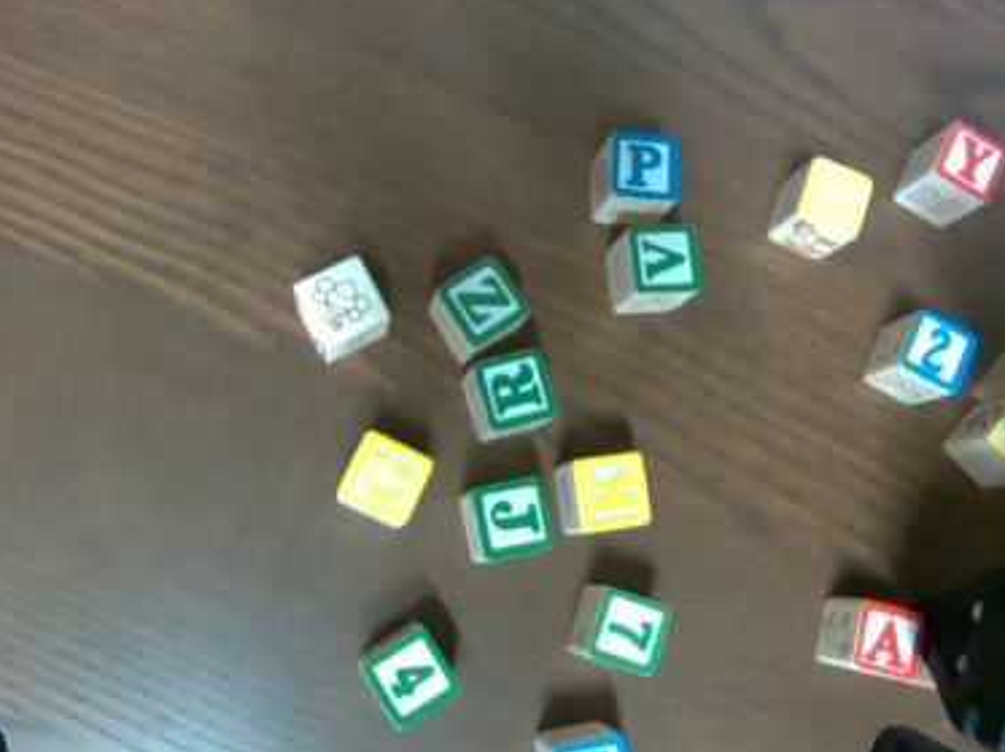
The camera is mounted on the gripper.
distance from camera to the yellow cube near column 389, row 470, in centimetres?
35.1 centimetres
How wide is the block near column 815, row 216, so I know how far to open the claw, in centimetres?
3.8 centimetres
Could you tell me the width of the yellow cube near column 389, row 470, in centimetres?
3.0 centimetres
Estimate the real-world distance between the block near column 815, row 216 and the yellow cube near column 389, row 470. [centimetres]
22.0 centimetres
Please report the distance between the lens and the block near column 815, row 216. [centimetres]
38.5 centimetres
